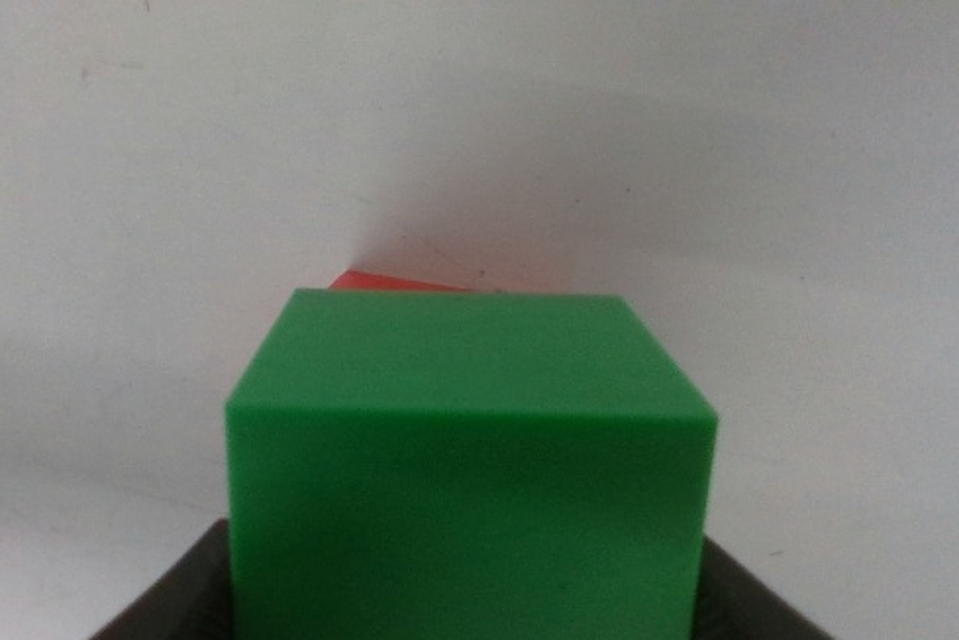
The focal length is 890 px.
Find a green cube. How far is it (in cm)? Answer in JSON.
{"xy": [471, 430], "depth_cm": 9.9}
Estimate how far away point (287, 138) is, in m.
0.198
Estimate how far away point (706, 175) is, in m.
0.193
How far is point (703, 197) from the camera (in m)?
0.194
